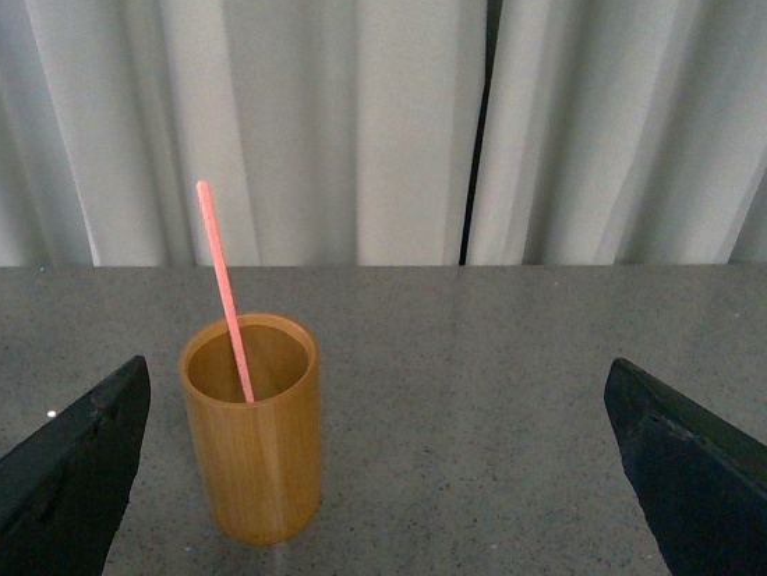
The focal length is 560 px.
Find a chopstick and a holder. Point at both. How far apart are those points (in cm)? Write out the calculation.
Chopstick: pixel (223, 292), depth ≈ 34.1 cm
Holder: pixel (255, 444), depth ≈ 30.0 cm
Offset across the image ≈ 8.3 cm
Depth offset = 34.1 − 30.0 = 4.1 cm
Distance = √(offset across the image² + depth offset²) = √(8.3² + 4.1²) = 9.3 cm
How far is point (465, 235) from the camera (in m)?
0.658
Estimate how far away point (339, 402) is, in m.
0.458
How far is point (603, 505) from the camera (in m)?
0.370
